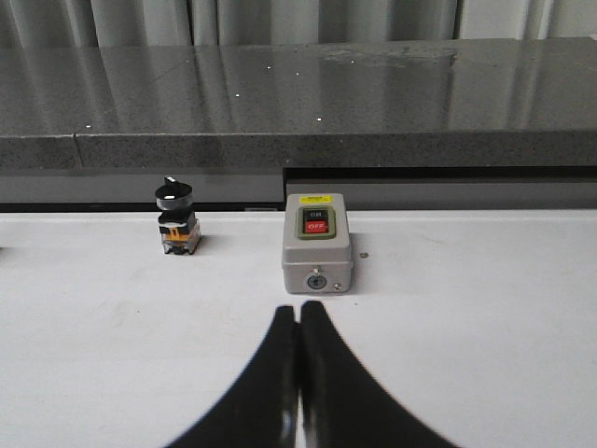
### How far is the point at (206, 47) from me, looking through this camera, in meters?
0.997 meters.

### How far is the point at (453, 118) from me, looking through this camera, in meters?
0.511 meters.

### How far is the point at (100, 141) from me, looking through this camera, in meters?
0.495 meters.

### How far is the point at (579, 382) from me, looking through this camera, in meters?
0.308 meters.

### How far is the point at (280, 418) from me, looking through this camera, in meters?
0.067 meters.

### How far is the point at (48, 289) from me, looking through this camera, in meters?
0.416 meters.

